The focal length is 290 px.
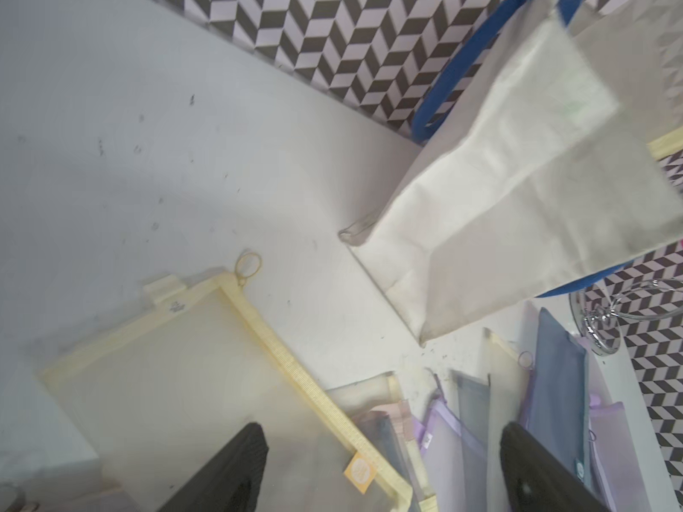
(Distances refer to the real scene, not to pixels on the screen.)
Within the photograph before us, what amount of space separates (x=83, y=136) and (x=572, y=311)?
2.418 ft

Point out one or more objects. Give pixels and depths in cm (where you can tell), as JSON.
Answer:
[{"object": "flat yellow-edged mesh pouch", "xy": [184, 390]}, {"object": "bag", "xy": [512, 199], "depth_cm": 21.0}]

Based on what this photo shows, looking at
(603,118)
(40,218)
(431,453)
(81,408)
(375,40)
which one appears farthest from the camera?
(375,40)

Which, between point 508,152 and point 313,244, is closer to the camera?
point 508,152

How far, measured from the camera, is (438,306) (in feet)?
0.966

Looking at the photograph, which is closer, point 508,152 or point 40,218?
point 508,152

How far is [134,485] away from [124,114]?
277mm

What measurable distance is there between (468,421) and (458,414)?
0.044ft

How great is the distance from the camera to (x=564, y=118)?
0.546 feet

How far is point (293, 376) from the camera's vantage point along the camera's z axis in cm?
23.8

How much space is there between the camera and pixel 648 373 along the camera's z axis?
581mm

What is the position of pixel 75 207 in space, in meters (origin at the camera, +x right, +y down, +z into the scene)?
(-0.198, -0.033, 0.235)

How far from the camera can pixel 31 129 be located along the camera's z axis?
0.802 feet

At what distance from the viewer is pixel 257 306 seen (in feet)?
0.852

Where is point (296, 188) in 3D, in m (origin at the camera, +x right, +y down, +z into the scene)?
(-0.049, -0.070, 0.335)

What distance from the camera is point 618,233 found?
0.540 ft

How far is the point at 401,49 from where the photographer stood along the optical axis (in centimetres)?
38.4

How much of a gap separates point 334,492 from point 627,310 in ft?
2.661
